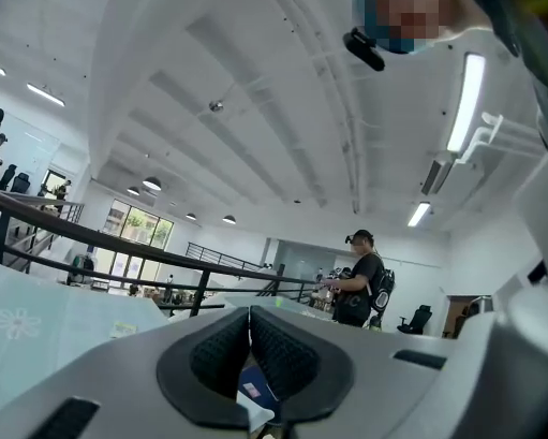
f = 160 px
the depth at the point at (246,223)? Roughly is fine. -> 6.6 m
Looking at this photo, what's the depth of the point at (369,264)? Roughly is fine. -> 1.4 m
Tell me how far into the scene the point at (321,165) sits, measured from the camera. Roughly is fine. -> 3.8 m
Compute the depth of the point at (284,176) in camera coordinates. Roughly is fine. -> 4.8 m
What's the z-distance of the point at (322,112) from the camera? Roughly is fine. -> 2.4 m
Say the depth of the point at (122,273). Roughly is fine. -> 4.9 m
